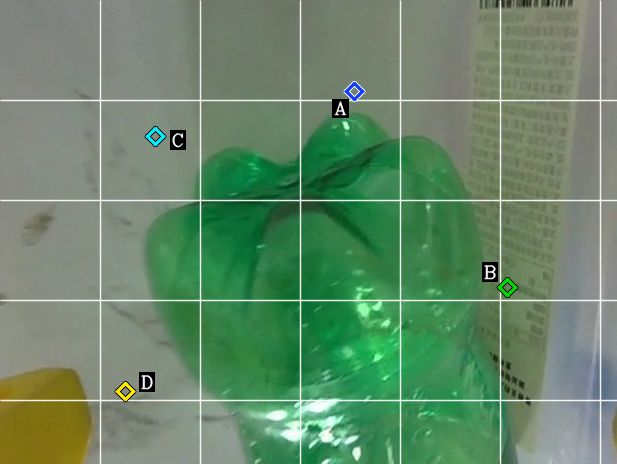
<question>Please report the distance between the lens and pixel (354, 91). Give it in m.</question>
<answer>0.145 m</answer>
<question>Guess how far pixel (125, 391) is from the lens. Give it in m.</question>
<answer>0.138 m</answer>
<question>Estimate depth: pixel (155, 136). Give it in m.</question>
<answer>0.124 m</answer>
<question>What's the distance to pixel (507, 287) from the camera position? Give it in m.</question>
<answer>0.146 m</answer>
